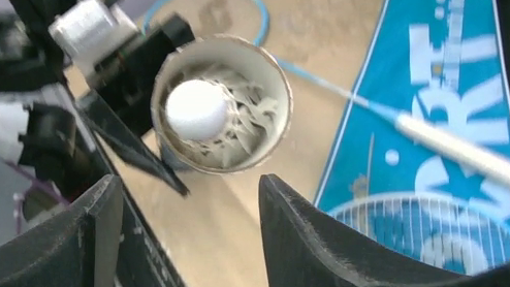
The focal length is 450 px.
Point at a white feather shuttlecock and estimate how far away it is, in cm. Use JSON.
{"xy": [218, 107], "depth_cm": 19.6}
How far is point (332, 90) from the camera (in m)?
0.637
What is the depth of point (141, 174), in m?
0.671
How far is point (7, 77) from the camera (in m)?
0.436
